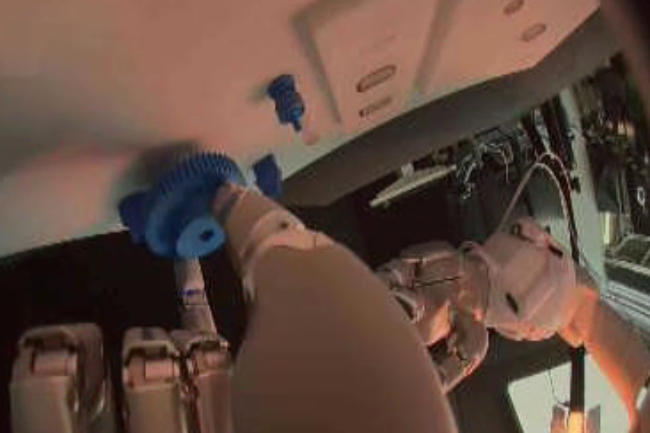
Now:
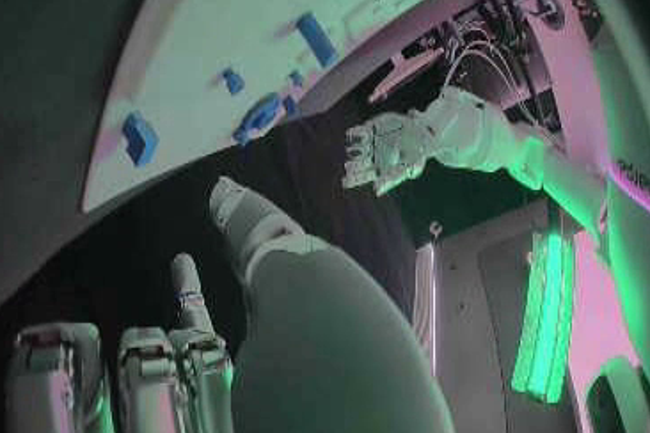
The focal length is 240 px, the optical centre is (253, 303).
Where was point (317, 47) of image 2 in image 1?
moved
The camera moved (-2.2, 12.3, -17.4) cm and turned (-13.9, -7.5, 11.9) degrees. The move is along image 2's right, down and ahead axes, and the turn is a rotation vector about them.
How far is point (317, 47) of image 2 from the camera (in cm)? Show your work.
Same point in image 1: it moved, so can't triangulate
Estimated depth: about 12.9 cm
